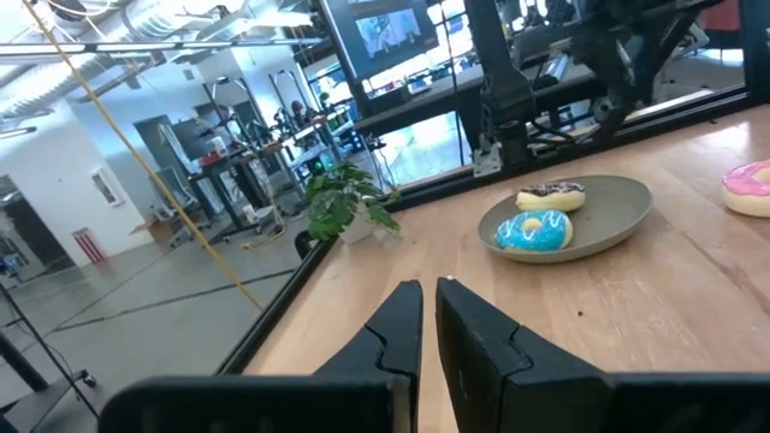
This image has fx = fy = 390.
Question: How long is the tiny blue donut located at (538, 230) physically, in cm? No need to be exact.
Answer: Around 8 cm.

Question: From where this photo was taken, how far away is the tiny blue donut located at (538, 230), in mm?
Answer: Around 433 mm.

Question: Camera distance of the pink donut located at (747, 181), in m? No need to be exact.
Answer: Around 0.37 m.

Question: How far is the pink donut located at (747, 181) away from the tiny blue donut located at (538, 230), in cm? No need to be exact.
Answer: Around 20 cm.

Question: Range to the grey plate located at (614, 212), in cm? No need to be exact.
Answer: Around 45 cm.

